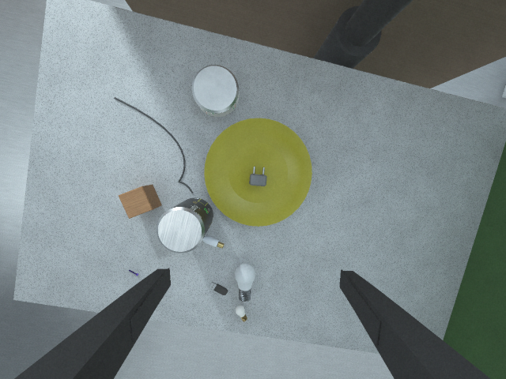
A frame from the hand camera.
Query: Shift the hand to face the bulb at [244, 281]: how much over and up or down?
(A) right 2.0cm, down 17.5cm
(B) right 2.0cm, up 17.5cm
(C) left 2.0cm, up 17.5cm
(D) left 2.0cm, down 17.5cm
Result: D
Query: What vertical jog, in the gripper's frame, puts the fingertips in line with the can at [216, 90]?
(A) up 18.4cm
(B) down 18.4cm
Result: A
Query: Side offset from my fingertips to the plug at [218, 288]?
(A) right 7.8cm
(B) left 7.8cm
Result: B
